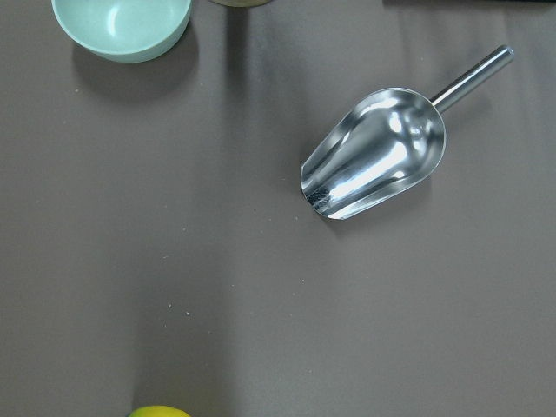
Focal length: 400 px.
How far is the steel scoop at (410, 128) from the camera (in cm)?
39.6
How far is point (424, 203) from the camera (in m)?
0.42
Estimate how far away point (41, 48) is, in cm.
43.3
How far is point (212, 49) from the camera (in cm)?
43.7
